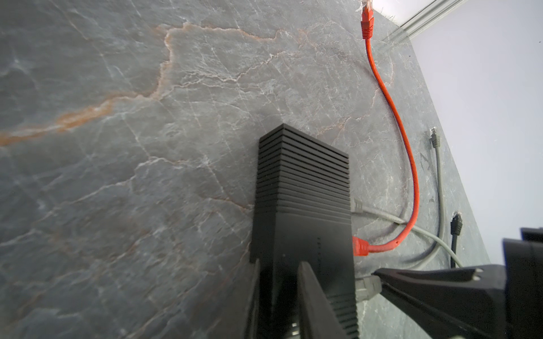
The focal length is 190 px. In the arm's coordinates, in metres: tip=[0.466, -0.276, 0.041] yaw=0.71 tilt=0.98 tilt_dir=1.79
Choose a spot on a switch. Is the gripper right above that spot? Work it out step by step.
Switch: at (303, 188)
Spot straight below the gripper: (273, 277)
Gap right in the picture: about 0.016 m
Gap up in the picture: about 0.043 m
Picture right, in the arm's axes = (cos(yaw), sin(yaw)) = (cos(0.71), sin(0.71)) = (0.758, 0.652)
Picture up, in the arm's axes = (-sin(yaw), cos(yaw)) = (-0.652, 0.758)
Move = gap right * picture right + gap up * picture up = 0.016 * (0.758, 0.652) + 0.043 * (-0.652, 0.758) = (-0.016, 0.043) m
Target = tip + move = (0.466, -0.276) + (-0.016, 0.043) = (0.450, -0.233) m
Length of the move = sqrt((-0.016)^2 + 0.043^2) = 0.046 m
Lined up (within 0.02 m)? 0.046 >= 0.02, so no
